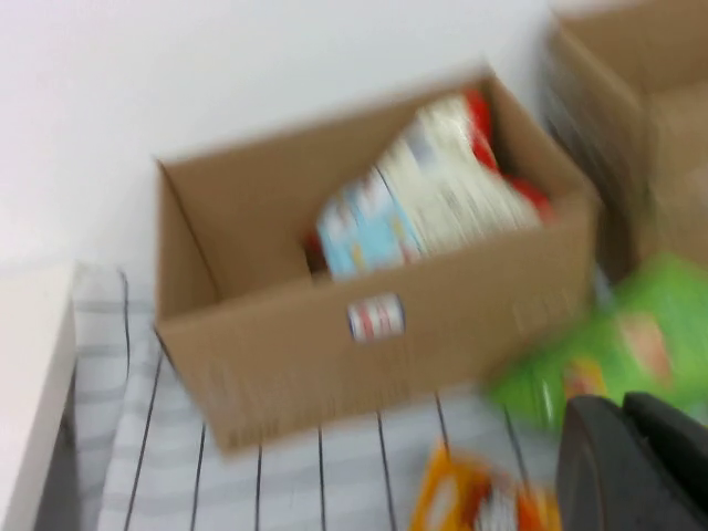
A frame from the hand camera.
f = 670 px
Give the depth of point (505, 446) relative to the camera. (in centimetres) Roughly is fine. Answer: I'd say 50 centimetres.
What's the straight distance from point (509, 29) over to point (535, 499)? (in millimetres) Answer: Approximately 404 millimetres.
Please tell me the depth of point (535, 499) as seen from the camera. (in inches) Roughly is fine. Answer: That's 16 inches.
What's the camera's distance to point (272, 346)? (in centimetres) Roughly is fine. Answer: About 47 centimetres from the camera.
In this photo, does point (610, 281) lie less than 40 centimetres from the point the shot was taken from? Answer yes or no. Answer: no
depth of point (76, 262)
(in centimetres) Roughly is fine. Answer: The depth is 66 centimetres.
